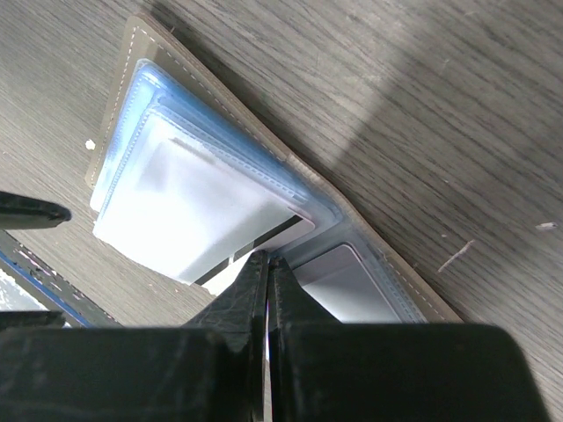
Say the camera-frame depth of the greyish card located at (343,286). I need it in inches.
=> The depth of the greyish card located at (343,286) is 5.2 inches.
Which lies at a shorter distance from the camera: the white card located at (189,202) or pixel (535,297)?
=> Looking at the white card located at (189,202) and pixel (535,297), what sits nearer the lens is pixel (535,297).
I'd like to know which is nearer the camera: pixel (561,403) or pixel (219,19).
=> In the comparison between pixel (561,403) and pixel (219,19), the closer to the camera is pixel (219,19).
